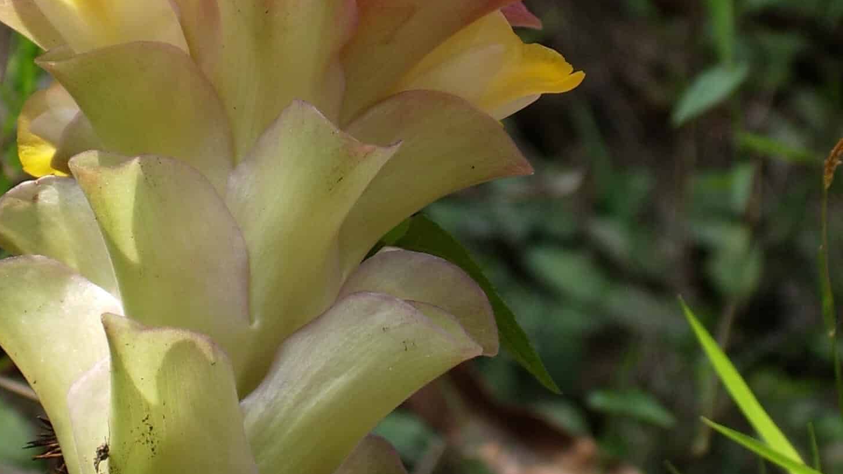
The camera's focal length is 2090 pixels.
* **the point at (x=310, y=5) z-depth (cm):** 22.0
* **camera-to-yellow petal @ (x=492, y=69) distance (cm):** 23.3
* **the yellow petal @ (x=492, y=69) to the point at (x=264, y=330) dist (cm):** 4.0
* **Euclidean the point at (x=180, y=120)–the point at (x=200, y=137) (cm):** 0.3
